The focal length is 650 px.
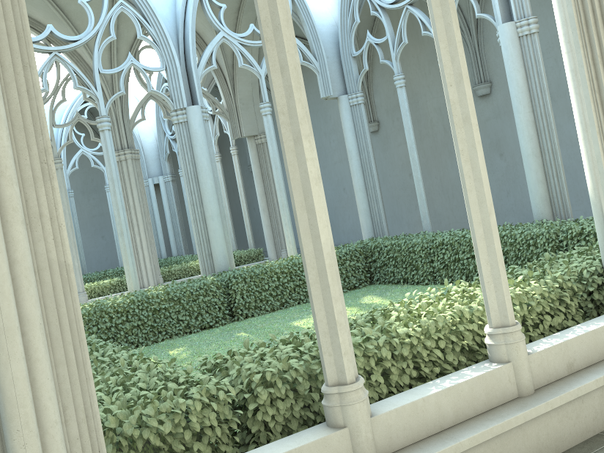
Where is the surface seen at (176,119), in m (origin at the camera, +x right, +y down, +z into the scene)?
(-2.37, -2.02, 12.12)

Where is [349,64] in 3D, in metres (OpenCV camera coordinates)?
(1.02, -3.52, 14.01)

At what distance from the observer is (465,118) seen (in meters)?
4.18

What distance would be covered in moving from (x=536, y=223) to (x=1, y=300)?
9164 millimetres

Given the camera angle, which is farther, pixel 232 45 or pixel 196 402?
pixel 232 45

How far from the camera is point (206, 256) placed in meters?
12.2

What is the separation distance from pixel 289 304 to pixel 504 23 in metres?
6.03

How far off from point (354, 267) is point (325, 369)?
30.5ft

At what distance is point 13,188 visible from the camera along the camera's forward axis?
8.69ft

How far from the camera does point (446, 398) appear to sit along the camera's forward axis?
12.8 feet

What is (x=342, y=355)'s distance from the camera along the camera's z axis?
140 inches

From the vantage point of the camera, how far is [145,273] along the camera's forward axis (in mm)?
16136

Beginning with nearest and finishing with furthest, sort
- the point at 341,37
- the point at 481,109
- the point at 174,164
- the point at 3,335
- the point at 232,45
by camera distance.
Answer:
1. the point at 3,335
2. the point at 232,45
3. the point at 341,37
4. the point at 481,109
5. the point at 174,164

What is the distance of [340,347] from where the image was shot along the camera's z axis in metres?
3.55

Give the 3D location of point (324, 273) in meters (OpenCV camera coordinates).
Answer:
(0.12, 0.25, 3.54)

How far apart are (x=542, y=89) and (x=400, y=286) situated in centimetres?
421

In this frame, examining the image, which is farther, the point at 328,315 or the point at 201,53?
the point at 201,53

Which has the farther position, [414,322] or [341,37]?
[341,37]

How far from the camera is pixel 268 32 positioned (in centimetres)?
353

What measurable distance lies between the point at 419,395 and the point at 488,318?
2.51ft

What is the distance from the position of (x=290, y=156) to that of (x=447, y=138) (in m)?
14.9

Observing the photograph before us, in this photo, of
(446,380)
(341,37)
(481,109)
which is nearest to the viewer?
(446,380)

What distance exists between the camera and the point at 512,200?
53.5 feet
